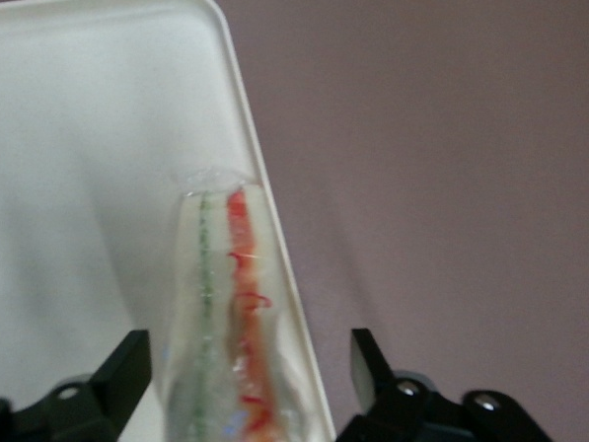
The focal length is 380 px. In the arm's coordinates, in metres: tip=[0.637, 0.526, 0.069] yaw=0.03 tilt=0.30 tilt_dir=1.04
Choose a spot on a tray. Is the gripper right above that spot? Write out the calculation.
Tray: at (101, 97)
Spot straight below the gripper: (253, 336)
Error right in the picture ≈ -0.085 m
Error up in the picture ≈ 0.129 m
Picture right, in the arm's axes = (cos(yaw), sin(yaw)) = (cos(0.03), sin(0.03)) = (1.000, 0.030)
Picture up, in the arm's axes = (-sin(yaw), cos(yaw)) = (-0.030, 1.000)
Move = error right × picture right + error up × picture up = -0.085 × (1.000, 0.030) + 0.129 × (-0.030, 1.000) = (-0.089, 0.126) m
Goal = tip + move = (0.637, 0.526) + (-0.089, 0.126) = (0.548, 0.652) m
Length of the move = √((-0.089)² + 0.126²) = 0.154 m
Lined up (within 0.02 m)? 0.154 ≥ 0.02, so no
